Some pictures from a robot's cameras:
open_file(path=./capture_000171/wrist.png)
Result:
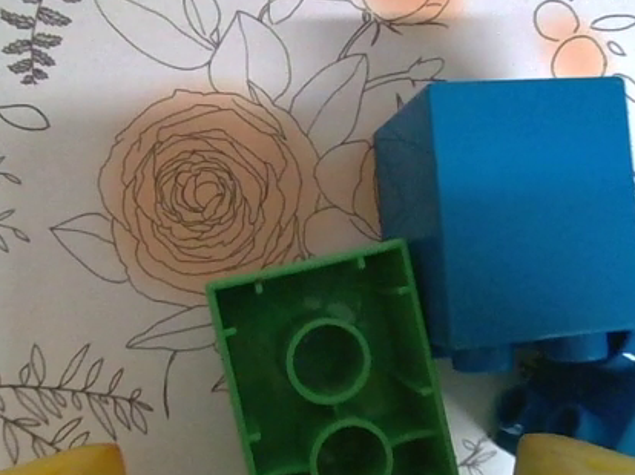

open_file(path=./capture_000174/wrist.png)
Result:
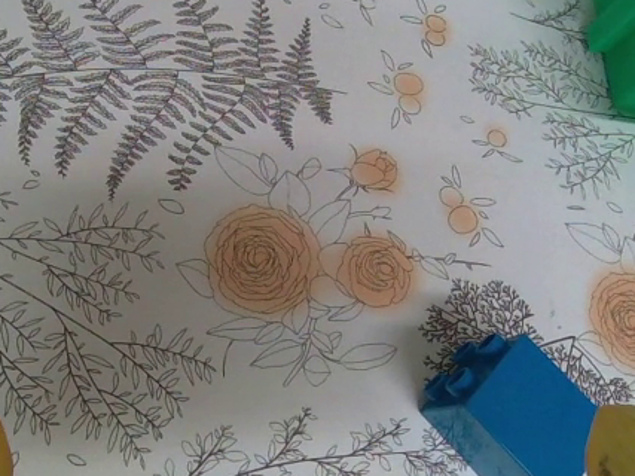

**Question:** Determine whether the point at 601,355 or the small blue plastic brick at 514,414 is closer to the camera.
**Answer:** The small blue plastic brick at 514,414.

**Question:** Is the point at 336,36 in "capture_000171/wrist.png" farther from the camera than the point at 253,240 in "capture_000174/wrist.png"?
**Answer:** Nope.

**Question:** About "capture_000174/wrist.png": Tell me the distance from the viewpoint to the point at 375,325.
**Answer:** 203mm.

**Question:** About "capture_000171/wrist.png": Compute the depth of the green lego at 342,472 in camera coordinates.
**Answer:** 96mm.

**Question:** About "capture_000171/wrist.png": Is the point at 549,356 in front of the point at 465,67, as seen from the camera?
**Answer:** Yep.

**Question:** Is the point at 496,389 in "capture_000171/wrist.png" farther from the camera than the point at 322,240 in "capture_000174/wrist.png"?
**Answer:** Nope.

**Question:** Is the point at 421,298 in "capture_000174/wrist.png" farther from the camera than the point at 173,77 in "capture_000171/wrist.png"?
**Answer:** Yep.

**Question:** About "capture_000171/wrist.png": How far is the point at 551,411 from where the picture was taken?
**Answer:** 101mm.

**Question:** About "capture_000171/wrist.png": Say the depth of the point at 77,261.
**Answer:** 107mm.

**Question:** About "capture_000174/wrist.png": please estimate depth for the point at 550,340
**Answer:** 218mm.

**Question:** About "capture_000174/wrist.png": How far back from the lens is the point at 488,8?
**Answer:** 267mm.

